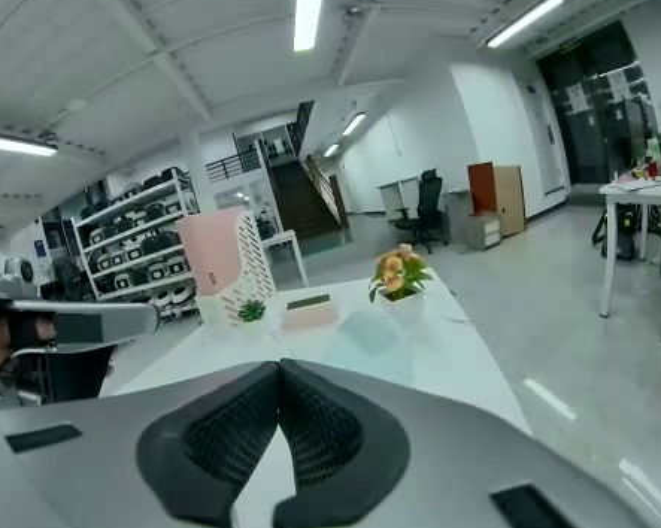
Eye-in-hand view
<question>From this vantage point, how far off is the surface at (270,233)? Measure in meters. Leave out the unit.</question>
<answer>2.816</answer>
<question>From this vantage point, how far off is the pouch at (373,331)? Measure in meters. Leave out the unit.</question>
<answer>0.366</answer>
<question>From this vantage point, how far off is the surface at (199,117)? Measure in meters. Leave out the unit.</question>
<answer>2.473</answer>
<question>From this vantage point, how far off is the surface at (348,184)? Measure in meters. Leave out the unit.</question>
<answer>4.795</answer>
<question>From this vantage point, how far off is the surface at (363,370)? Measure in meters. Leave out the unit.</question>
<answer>0.317</answer>
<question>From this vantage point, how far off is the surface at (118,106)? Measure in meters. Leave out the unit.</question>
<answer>1.482</answer>
